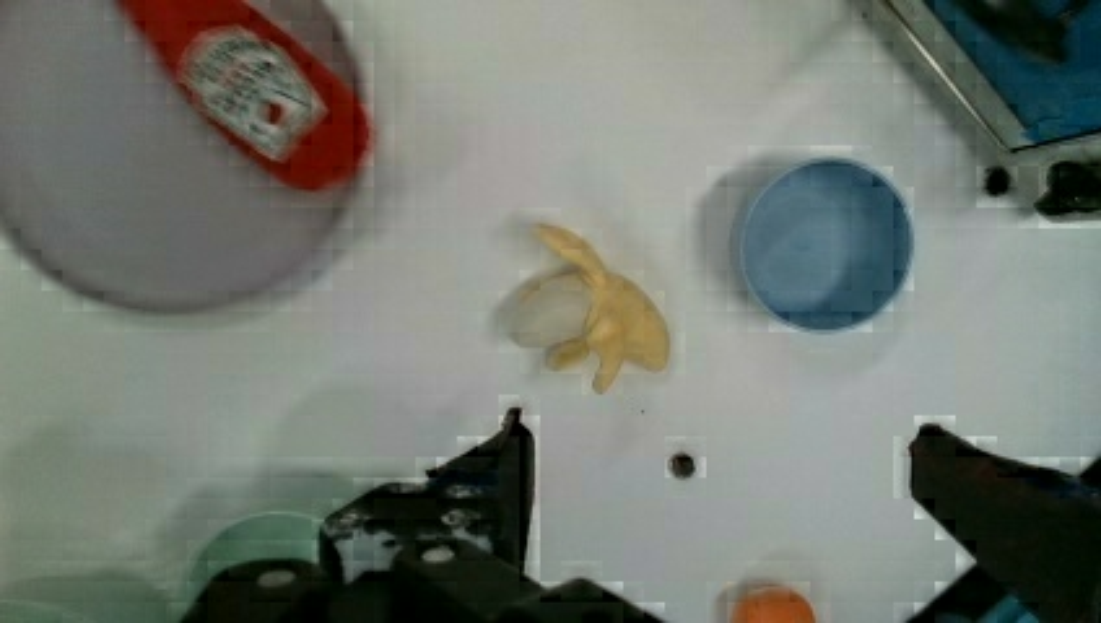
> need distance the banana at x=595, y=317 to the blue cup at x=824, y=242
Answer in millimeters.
157
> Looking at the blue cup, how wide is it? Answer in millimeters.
110
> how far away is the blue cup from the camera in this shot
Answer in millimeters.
525
